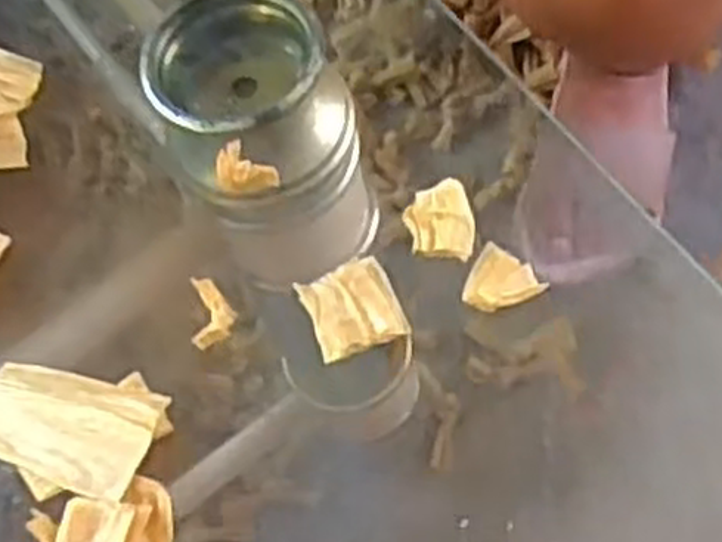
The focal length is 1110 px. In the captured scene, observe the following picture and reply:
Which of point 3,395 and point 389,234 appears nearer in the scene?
point 3,395

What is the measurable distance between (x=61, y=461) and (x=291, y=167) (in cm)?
16.4

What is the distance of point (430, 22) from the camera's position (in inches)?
37.24

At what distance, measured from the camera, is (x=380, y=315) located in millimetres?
365

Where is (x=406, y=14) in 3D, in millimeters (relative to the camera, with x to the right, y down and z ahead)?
(38, -215, 940)

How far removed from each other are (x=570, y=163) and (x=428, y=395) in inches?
8.30

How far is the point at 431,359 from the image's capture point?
2.749 ft

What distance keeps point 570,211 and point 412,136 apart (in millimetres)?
149

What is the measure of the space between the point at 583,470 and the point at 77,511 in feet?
0.501

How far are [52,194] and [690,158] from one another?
19.81 inches

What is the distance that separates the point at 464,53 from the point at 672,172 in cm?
19.9

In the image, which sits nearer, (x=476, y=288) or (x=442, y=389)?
(x=476, y=288)

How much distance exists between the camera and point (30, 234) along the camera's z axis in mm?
860

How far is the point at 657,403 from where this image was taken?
0.338m

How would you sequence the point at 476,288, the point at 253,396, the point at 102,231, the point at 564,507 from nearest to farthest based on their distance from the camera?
the point at 564,507, the point at 476,288, the point at 253,396, the point at 102,231

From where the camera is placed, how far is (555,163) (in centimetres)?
87.4

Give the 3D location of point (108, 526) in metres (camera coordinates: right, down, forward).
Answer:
(-0.076, 0.077, 0.331)

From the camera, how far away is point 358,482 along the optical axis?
816 mm

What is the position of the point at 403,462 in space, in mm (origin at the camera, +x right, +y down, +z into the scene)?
(31, 141, 811)

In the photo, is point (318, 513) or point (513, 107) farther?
point (513, 107)

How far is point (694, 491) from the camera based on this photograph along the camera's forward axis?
0.326 meters

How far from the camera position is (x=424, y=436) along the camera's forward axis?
810mm

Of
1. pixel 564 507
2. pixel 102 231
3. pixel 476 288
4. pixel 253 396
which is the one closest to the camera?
pixel 564 507
